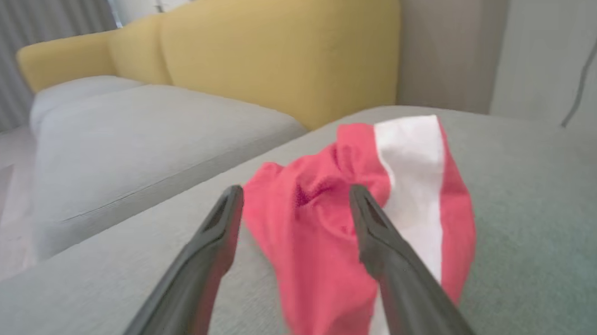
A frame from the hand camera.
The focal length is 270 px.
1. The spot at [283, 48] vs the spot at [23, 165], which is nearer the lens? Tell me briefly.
The nearer one is the spot at [283, 48].
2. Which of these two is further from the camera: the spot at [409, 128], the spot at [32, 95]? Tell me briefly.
The farther one is the spot at [32, 95].
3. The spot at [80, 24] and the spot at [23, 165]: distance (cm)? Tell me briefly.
About 187.8 cm apart.
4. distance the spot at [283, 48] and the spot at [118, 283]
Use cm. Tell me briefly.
Straight line: 62.9 cm.
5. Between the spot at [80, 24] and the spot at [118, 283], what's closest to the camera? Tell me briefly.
The spot at [118, 283] is in front.
